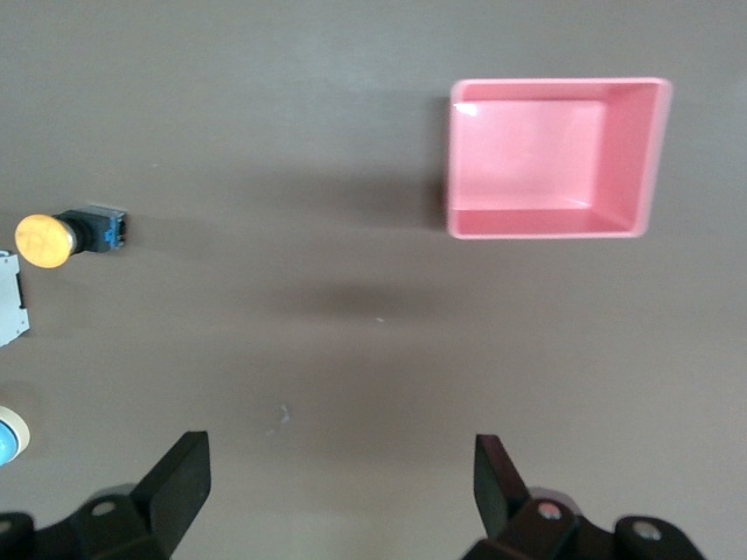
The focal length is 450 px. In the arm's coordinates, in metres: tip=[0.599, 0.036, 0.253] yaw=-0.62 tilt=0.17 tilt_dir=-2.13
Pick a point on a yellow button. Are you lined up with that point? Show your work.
Yellow button: pixel (44, 242)
Spot straight below the gripper: (358, 266)
Error right in the image ≈ -0.220 m
Error up in the image ≈ 0.042 m
Image right, in the arm's axes = (cos(yaw), sin(yaw)) = (cos(-0.62), sin(-0.62)) = (0.814, -0.581)
Image up, in the arm's axes = (-sin(yaw), cos(yaw)) = (0.581, 0.814)
Move = error right × image right + error up × image up = -0.220 × (0.814, -0.581) + 0.042 × (0.581, 0.814) = (-0.155, 0.162) m
Goal = tip + move = (0.599, 0.036) + (-0.155, 0.162) = (0.444, 0.198) m
Distance to move = √((-0.155)² + 0.162²) = 0.224 m
Lined up (within 0.02 m)? 0.224 ≥ 0.02, so no
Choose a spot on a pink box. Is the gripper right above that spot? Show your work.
Pink box: pixel (553, 158)
Spot straight below the gripper: (358, 266)
Error right in the image ≈ 0.168 m
Error up in the image ≈ 0.093 m
Image right, in the arm's axes = (cos(yaw), sin(yaw)) = (cos(-0.62), sin(-0.62)) = (0.814, -0.581)
Image up, in the arm's axes = (-sin(yaw), cos(yaw)) = (0.581, 0.814)
Move = error right × image right + error up × image up = 0.168 × (0.814, -0.581) + 0.093 × (0.581, 0.814) = (0.191, -0.022) m
Goal = tip + move = (0.599, 0.036) + (0.191, -0.022) = (0.790, 0.014) m
Distance to move = √(0.191² + (-0.022)²) = 0.192 m
Lined up (within 0.02 m)? 0.192 ≥ 0.02, so no
